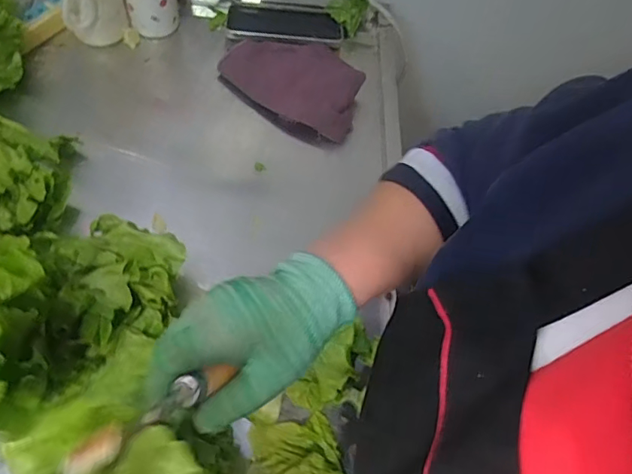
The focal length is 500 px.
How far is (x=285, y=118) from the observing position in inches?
24.76

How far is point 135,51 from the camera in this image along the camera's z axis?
67.8 cm

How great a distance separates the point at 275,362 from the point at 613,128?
205 millimetres

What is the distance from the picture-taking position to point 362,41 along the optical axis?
76.4 centimetres

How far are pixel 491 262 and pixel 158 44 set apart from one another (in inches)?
23.45

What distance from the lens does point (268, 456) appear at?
0.434 m

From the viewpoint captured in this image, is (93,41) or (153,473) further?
(93,41)

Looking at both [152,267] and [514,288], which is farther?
[152,267]

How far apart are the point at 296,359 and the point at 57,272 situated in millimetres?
208

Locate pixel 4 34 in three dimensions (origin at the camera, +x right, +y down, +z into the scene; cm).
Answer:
(-36.5, -23.7, 55.4)

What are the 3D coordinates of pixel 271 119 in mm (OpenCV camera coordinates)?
(-58, -154, 648)

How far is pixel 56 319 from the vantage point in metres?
0.355

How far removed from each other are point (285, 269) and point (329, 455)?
21.1cm

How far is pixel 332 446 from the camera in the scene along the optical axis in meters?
0.448

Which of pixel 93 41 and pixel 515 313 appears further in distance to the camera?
pixel 93 41

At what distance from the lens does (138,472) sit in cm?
27.3

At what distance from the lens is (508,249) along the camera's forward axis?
26.5 centimetres

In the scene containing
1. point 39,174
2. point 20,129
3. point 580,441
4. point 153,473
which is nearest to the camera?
point 580,441

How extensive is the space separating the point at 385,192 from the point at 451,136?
0.066 m

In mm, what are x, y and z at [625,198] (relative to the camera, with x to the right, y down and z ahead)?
(135, -17, 228)

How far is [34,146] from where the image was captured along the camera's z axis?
55.6cm

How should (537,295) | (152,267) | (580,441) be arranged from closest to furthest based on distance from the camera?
(580,441) < (537,295) < (152,267)

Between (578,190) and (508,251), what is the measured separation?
0.044m
